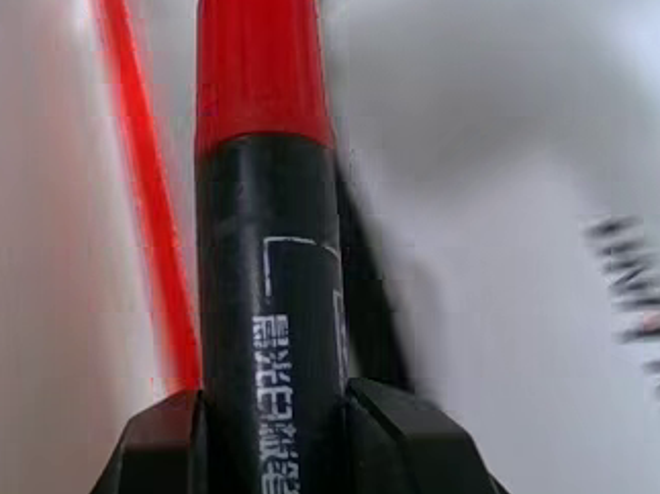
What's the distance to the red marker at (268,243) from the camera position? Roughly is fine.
I'd say 0.10m.
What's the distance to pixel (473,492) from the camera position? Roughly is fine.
I'd say 0.07m.
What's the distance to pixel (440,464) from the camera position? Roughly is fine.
I'd say 0.07m.
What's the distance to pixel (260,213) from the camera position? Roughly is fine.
I'd say 0.10m.
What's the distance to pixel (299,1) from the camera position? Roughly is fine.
I'd say 0.12m.
